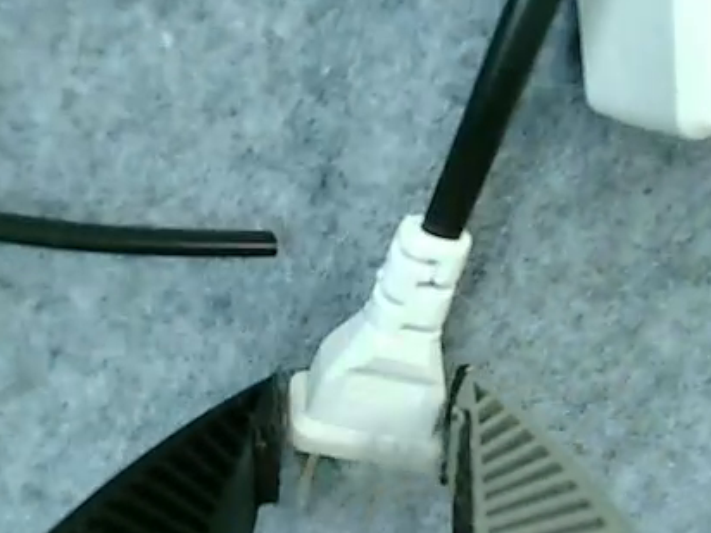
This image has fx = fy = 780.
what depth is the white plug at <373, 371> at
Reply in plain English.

Roughly 111 millimetres from the viewpoint.

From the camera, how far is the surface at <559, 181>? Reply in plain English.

It's 119 millimetres away.

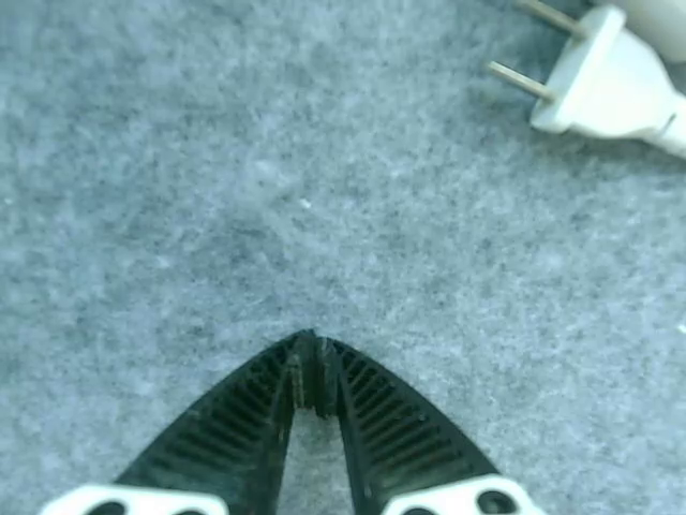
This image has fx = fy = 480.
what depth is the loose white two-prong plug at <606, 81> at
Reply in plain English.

Roughly 93 millimetres from the viewpoint.

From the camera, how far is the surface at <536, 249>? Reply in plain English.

It's 112 millimetres away.

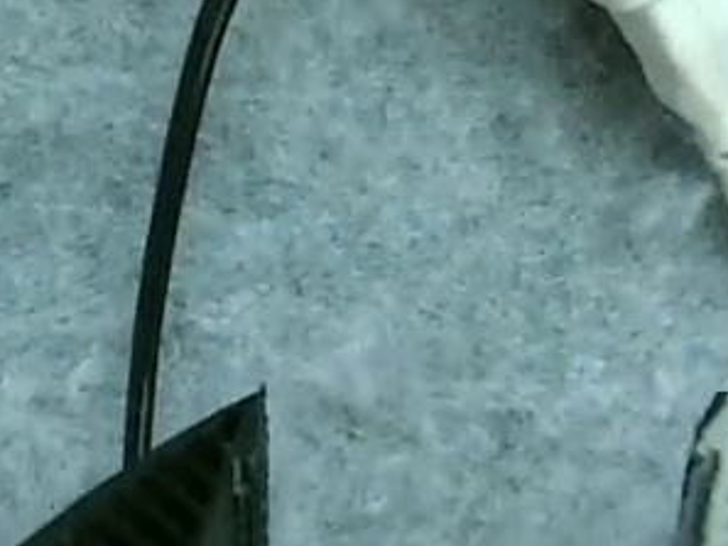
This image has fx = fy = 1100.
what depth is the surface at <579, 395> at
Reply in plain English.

Roughly 145 millimetres from the viewpoint.

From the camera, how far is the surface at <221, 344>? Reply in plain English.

It's 141 millimetres away.

